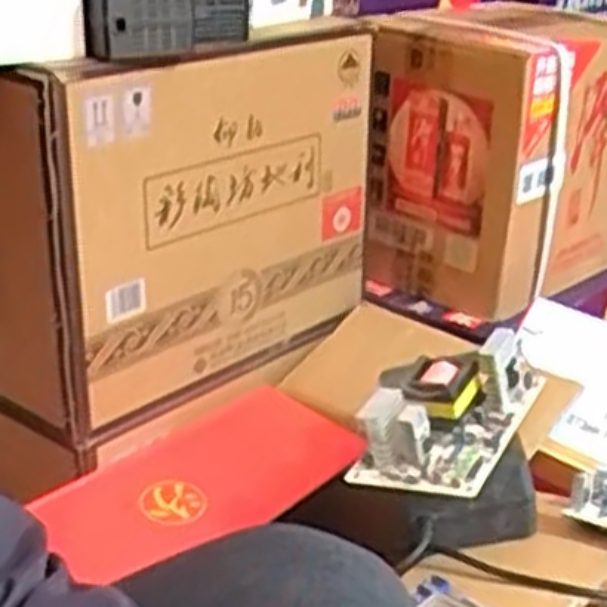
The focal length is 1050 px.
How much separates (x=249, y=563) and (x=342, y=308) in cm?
72.3

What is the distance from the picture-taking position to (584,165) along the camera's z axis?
43.39 inches

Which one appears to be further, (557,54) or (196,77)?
(557,54)

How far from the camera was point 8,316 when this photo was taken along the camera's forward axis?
2.999ft

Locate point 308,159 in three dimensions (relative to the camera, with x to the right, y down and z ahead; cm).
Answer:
(0.6, -13.7, 99.9)

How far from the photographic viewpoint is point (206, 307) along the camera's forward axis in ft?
3.167

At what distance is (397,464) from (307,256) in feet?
1.028

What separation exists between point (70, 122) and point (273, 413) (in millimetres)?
354

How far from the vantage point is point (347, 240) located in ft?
3.543

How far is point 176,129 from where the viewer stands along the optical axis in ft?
2.871

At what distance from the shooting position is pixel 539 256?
107.3cm

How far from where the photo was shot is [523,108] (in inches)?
39.17

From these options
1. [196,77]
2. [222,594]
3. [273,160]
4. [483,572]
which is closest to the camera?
[222,594]

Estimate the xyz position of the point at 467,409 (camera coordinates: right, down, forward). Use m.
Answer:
(0.129, 0.083, 0.817)

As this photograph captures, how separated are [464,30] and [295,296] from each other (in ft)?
1.027

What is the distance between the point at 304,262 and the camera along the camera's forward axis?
1046mm

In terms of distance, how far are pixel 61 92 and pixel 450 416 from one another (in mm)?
374

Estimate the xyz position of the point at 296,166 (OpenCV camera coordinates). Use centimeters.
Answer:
(-0.5, -12.9, 99.2)

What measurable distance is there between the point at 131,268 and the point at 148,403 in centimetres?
13.2

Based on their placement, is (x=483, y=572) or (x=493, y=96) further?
(x=493, y=96)

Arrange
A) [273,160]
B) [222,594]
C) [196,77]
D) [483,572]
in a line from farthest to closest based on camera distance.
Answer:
[273,160] > [196,77] > [483,572] > [222,594]

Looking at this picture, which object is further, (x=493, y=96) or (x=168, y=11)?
(x=493, y=96)

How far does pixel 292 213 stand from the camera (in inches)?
39.82
